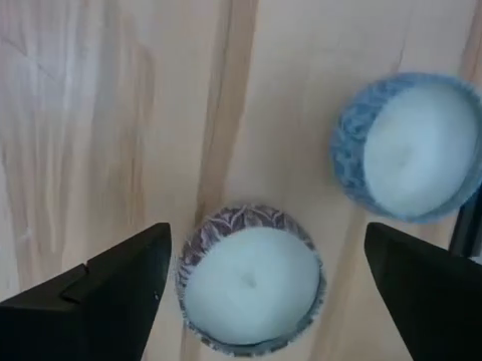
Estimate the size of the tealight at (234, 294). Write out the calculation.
Actual size ≈ 6.6 cm
Edges: (196, 333), (302, 228)
Size in pixels = sqrt((302 - 196)^2 + (333 - 228)^2) = 149 px
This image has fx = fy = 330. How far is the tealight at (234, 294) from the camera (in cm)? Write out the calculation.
Depth = focal length * actual size / size in pixels = 330 * 6.6 / 149 = 14.6 cm
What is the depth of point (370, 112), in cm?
13.5
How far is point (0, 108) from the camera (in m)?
0.143
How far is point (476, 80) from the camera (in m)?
0.177
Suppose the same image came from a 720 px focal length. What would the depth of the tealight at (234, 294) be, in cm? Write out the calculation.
Depth = focal length * actual size / size in pixels = 720 * 6.6 / 149 = 31.9 cm
